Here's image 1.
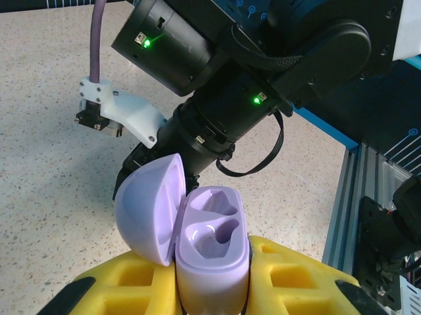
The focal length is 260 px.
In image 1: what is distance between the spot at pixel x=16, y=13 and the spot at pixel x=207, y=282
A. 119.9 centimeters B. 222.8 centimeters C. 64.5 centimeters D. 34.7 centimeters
C.
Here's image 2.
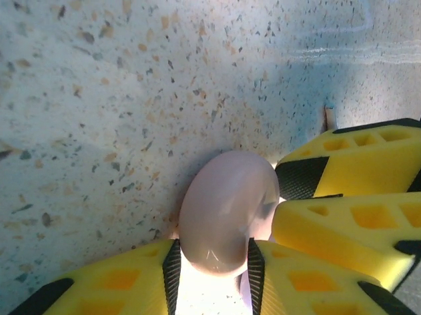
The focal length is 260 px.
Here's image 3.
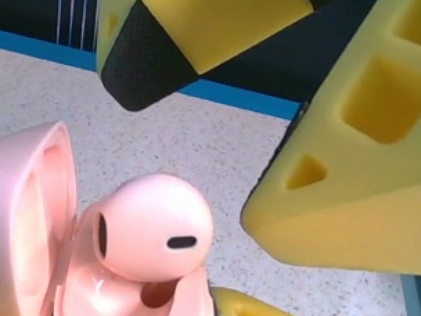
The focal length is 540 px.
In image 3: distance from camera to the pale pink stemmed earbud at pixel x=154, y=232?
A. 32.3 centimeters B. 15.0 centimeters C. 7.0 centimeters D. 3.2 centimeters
C.
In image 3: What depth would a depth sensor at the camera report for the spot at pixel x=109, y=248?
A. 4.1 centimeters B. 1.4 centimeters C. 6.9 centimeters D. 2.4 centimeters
C.
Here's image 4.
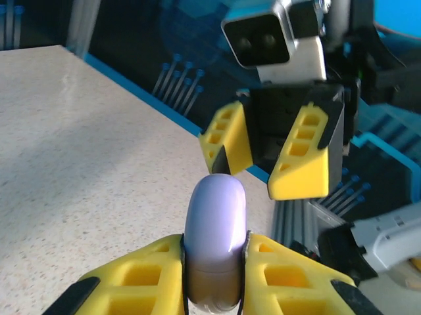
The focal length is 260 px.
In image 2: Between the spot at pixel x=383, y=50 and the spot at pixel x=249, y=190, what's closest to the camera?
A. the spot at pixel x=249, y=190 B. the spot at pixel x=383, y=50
A.
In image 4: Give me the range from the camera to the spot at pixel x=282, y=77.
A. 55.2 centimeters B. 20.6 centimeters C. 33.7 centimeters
B.
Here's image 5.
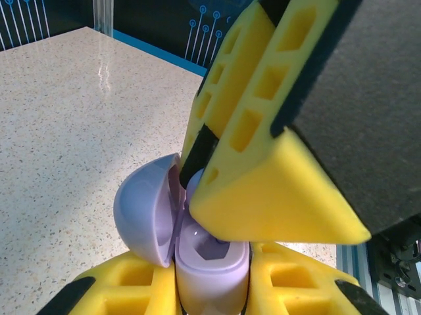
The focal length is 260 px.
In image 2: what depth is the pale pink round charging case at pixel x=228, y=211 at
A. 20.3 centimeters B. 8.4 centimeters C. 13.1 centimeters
B.
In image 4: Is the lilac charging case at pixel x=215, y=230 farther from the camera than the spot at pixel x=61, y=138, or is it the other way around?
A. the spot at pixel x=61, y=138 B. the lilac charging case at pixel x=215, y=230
A.
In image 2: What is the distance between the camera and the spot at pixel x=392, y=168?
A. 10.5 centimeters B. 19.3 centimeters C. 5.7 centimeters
A.
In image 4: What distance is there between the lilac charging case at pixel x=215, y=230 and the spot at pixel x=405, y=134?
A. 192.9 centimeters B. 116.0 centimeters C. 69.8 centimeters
C.
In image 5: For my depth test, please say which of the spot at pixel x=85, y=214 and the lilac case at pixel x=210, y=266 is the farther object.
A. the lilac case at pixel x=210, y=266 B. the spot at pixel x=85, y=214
B.
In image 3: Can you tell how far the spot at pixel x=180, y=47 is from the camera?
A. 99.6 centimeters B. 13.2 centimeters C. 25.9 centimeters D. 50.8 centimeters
B.
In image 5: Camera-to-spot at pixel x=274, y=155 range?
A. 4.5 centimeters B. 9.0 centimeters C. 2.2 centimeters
A.
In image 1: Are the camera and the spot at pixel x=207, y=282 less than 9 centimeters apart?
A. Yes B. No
A.
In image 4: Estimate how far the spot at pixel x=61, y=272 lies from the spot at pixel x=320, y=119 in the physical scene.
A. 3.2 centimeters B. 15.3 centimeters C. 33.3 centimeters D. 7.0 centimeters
C.
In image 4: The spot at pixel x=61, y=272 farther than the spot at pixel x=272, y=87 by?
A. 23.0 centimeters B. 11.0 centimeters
B.
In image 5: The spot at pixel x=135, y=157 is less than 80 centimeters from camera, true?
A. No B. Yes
B.
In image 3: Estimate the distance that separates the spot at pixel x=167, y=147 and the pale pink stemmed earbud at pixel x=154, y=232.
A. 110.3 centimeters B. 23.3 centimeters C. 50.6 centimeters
C.
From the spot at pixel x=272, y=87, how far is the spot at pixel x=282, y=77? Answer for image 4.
1.7 centimeters.
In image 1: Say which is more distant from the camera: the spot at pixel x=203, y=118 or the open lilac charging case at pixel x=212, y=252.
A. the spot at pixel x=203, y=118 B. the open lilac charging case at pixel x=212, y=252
A.
